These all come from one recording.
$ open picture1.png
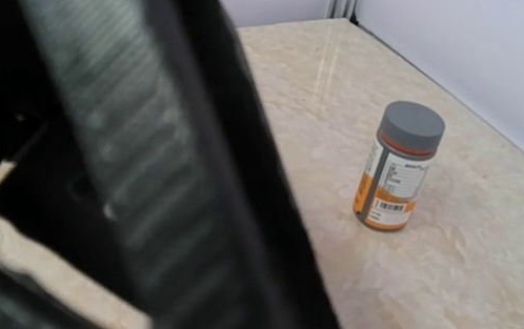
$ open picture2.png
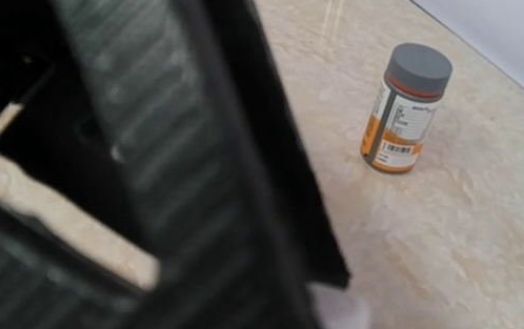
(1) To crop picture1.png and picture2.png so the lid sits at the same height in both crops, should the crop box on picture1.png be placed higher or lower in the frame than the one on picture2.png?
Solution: lower
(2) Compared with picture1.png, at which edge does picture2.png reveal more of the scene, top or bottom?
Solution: bottom
